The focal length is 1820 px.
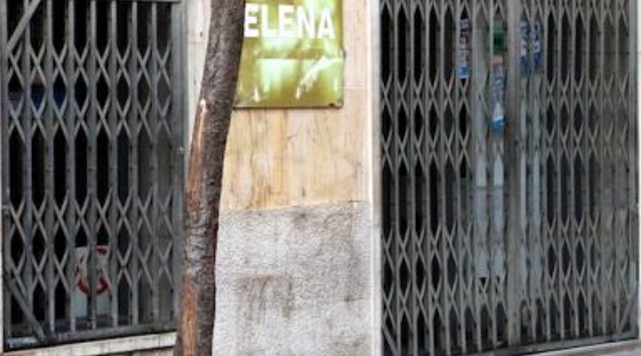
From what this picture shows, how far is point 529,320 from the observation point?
12.4m

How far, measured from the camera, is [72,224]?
384 inches

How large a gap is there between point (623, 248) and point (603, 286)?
0.35 m

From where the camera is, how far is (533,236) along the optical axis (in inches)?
492

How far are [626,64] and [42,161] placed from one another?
5147mm

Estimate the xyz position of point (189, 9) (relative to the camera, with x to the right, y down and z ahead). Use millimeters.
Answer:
(-732, -943, 10232)

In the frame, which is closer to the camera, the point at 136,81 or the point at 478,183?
the point at 136,81

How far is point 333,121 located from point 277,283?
106 cm

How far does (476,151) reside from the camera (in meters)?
12.0

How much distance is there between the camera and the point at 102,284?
9947mm

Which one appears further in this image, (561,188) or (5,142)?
(561,188)

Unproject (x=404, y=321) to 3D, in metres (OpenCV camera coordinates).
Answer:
(0.53, 0.91, 11.56)

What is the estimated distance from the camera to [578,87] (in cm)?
1282

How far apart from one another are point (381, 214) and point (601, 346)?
2.46m

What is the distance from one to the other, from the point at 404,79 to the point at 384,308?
4.75 ft

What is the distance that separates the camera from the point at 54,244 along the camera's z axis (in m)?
9.67

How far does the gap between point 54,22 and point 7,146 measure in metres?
0.74

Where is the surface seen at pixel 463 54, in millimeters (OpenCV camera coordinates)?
(932, -807, 11883)

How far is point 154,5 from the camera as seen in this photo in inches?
400

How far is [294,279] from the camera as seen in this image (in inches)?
423

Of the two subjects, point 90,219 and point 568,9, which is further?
point 568,9
